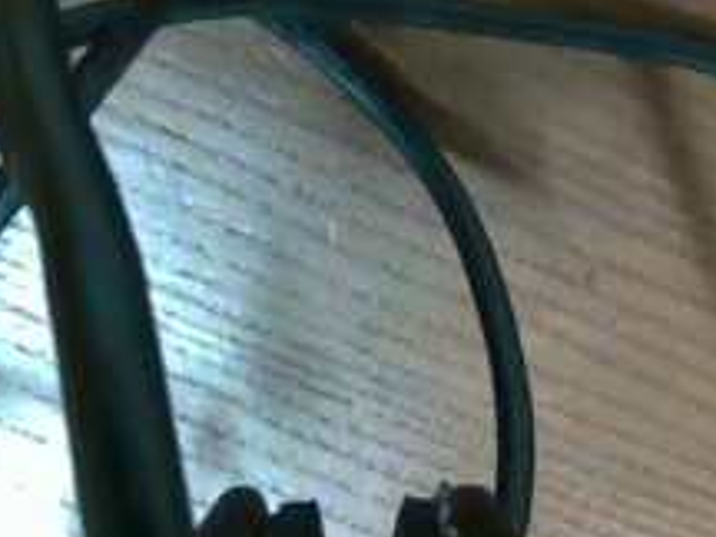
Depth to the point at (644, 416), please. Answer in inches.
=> 6.7 in
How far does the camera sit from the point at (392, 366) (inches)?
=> 6.4 in
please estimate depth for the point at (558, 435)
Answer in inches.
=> 6.7 in
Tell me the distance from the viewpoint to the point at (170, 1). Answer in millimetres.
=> 133 mm
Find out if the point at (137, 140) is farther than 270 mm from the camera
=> no
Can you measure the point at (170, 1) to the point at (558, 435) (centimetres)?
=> 8.8 cm
